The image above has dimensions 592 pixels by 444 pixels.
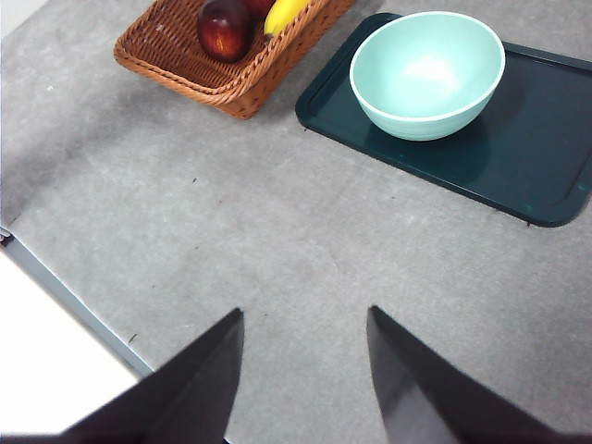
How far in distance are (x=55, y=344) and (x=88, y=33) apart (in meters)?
0.448

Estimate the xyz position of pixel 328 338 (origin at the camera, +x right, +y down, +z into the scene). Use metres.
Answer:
(0.019, 0.088, 0.312)

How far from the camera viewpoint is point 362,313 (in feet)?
1.033

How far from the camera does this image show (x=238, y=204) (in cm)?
39.0

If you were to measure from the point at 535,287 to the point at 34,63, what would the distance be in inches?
26.79

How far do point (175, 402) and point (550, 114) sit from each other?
0.379m

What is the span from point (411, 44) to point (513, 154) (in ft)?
0.445

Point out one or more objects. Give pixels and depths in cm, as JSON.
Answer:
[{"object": "tray", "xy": [527, 139], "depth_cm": 34.5}]

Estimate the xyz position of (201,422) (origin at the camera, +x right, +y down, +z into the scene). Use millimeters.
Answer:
(-21, 42, 87)

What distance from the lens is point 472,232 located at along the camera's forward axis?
32.3 cm

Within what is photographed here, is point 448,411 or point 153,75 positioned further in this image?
point 153,75

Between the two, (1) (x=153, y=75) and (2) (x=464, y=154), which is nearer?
(2) (x=464, y=154)

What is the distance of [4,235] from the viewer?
452 millimetres

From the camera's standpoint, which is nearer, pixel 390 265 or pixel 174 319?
pixel 390 265

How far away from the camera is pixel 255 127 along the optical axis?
16.99 inches

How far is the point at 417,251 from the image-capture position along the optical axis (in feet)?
1.071

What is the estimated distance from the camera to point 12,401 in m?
0.352

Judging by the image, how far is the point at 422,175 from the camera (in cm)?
35.3
